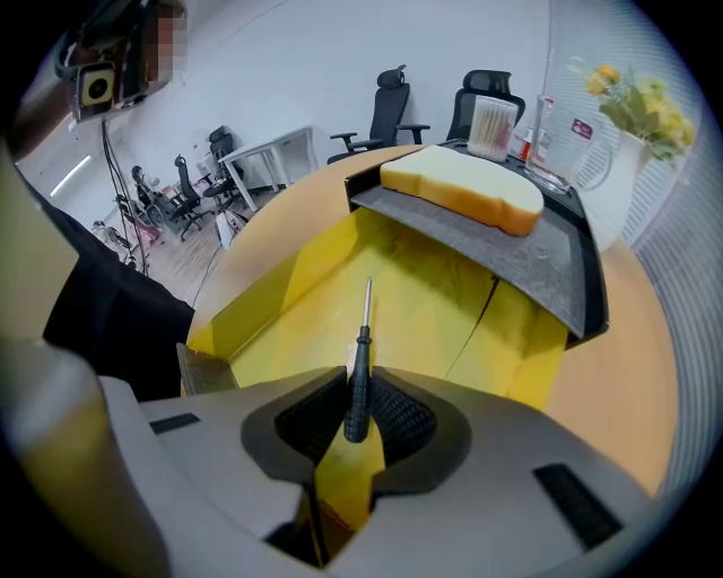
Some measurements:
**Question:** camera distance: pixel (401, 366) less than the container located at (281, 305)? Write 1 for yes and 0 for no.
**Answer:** 1

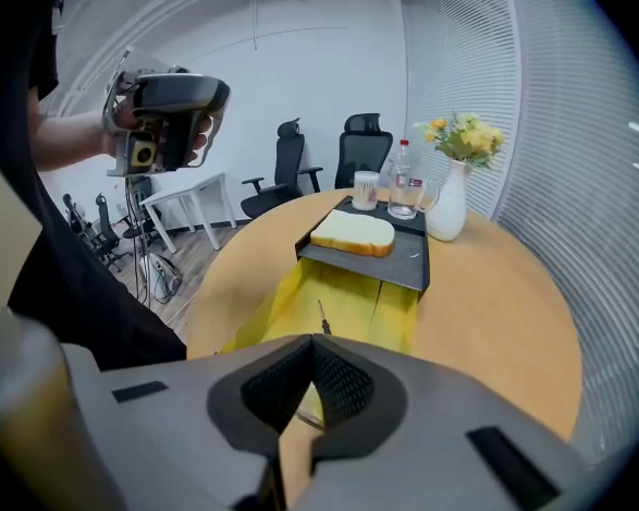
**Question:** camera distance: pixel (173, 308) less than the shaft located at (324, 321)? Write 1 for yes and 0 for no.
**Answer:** 0

